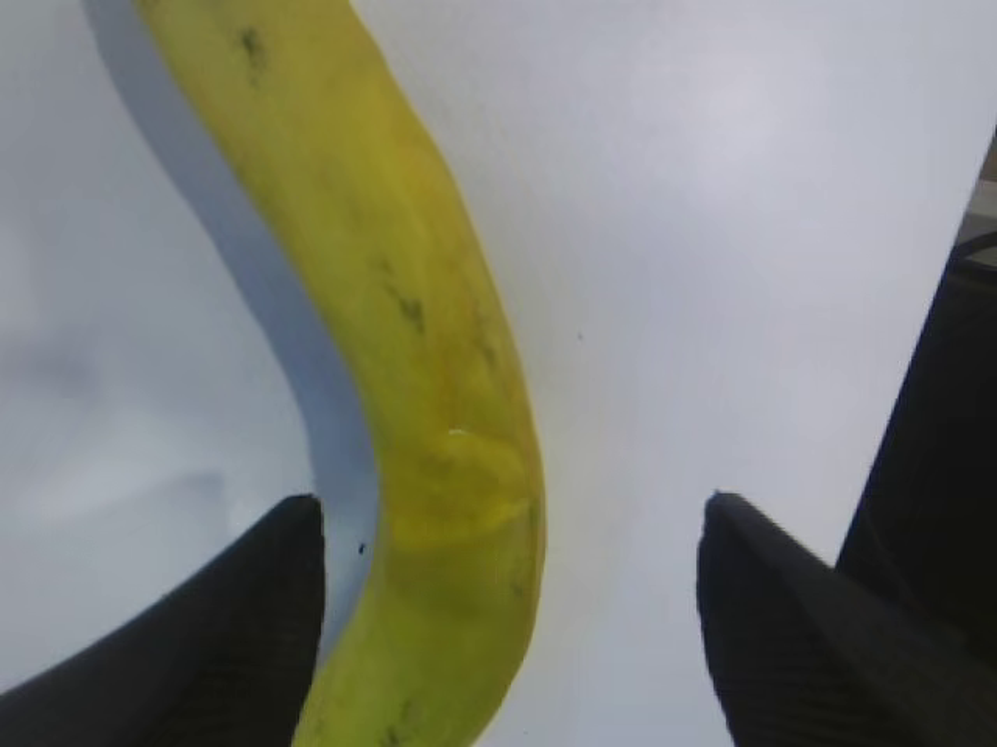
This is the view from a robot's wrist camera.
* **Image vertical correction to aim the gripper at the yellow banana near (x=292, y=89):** Up.
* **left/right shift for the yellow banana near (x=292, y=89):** 3.6 cm to the left.
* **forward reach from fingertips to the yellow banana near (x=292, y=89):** 3.0 cm.
